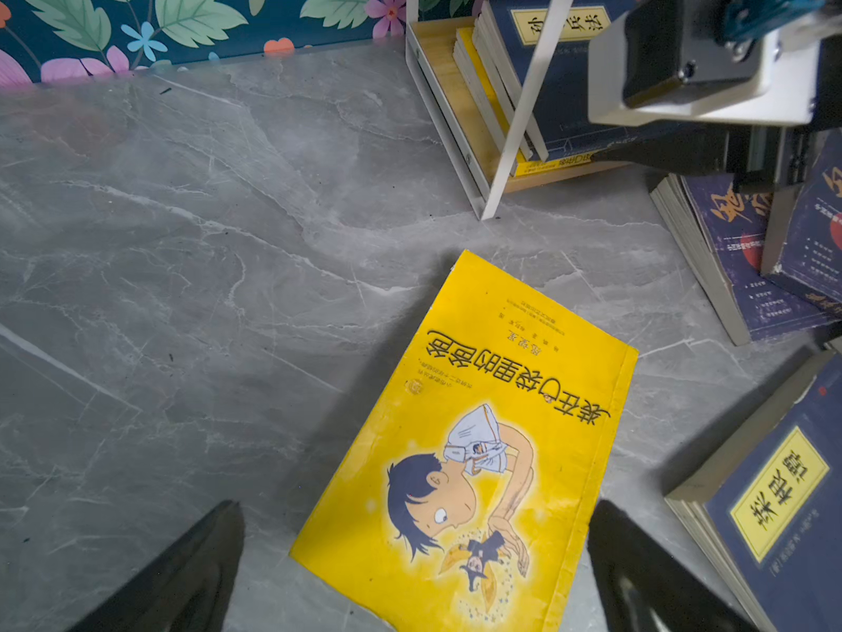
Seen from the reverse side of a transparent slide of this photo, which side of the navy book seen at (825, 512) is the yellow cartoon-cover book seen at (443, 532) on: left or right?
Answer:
right
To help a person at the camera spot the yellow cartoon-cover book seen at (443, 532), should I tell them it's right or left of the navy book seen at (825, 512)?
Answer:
left
